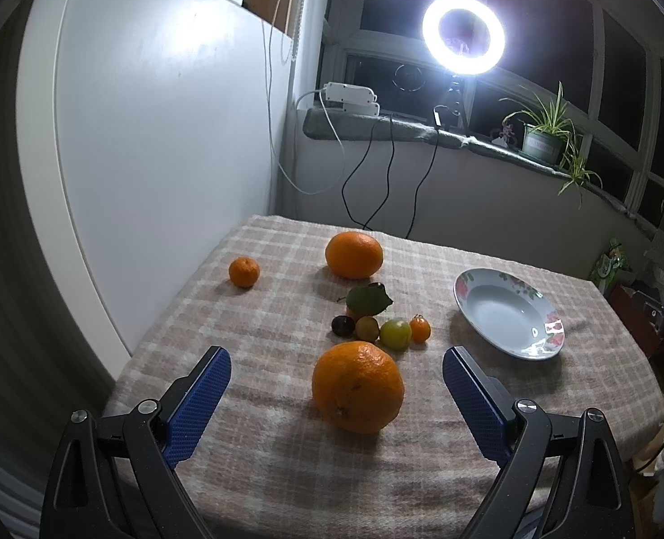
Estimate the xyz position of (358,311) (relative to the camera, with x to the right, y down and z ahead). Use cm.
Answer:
(2.8, 4.5, 29.4)

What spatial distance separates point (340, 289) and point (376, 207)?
0.438 metres

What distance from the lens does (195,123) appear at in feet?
0.970

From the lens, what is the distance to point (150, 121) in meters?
0.212

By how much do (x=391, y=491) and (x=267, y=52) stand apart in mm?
679

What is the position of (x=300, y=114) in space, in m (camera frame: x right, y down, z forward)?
(-0.083, -0.406, 0.642)

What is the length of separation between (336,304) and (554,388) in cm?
29.8

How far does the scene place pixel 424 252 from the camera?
0.463 meters

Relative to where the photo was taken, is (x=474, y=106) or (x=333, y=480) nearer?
(x=333, y=480)

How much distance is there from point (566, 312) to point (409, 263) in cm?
31.3

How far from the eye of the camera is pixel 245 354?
0.834 feet

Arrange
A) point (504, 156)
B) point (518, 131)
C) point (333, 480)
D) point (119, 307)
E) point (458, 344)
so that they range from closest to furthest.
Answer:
point (333, 480) → point (119, 307) → point (458, 344) → point (504, 156) → point (518, 131)

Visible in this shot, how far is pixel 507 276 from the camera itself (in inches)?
14.56

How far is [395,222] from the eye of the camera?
75.8 centimetres

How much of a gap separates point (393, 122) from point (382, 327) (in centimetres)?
55.9

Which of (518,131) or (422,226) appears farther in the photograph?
(518,131)

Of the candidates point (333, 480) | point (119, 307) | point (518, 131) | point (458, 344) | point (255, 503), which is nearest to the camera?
point (255, 503)

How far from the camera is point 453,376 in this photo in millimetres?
97

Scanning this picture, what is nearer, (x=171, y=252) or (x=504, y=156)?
(x=171, y=252)

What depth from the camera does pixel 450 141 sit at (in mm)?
617

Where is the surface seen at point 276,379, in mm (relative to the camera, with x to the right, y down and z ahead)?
(-51, 100, 235)

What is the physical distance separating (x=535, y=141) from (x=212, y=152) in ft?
2.882

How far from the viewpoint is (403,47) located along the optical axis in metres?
1.035
